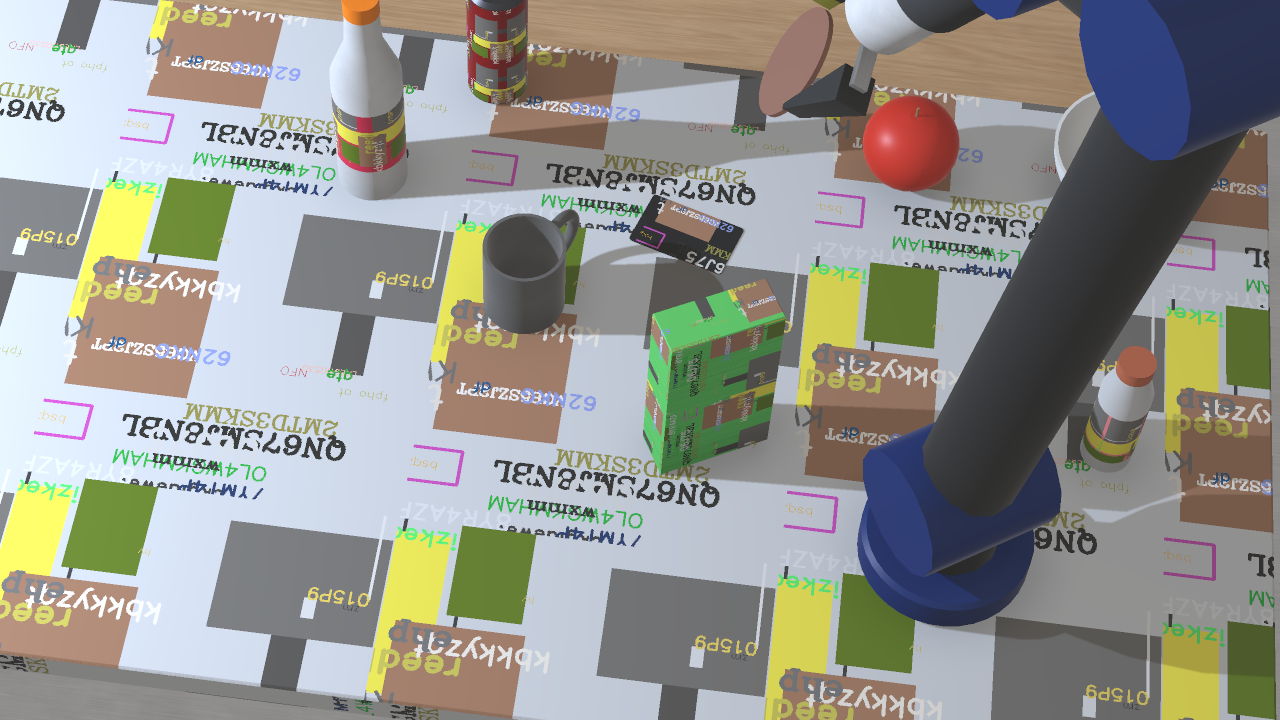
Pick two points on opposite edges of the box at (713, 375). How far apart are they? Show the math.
Real size ≈ 11.1 cm
Edges: (646, 397), (779, 355)
Apparent size = √((779 - 646)² + (397 - 355)²) = 139 px
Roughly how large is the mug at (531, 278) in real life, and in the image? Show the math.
Real size ≈ 9.9 cm
Edges: (531, 214), (531, 333)
Apparent size = 333 - 214 = 119 px
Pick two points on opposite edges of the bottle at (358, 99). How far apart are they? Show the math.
Real size ≈ 5.8 cm
Edges: (332, 101), (403, 97)
Apparent size = √((403 - 332)² + (101 - 97)²) = 71 px
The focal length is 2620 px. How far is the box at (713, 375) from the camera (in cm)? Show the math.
Depth = focal length · real size / apparent size = 2620 · 11.1 / 139 = 209.2 cm
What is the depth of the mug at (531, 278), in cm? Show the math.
Depth = focal length · real size / apparent size = 2620 · 9.9 / 119 = 218.0 cm
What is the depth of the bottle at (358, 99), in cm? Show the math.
Depth = focal length · real size / apparent size = 2620 · 5.8 / 71 = 214.0 cm
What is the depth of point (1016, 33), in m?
2.58
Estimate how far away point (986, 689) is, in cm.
203.1
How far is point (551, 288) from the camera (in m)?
2.15
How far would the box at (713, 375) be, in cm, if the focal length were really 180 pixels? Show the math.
Depth = focal length · real size / apparent size = 180 · 11.1 / 139 = 14.4 cm
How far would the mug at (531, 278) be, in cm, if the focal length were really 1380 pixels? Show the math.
Depth = focal length · real size / apparent size = 1380 · 9.9 / 119 = 114.8 cm
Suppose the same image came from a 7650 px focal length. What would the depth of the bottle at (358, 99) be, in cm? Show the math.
Depth = focal length · real size / apparent size = 7650 · 5.8 / 71 = 624.9 cm
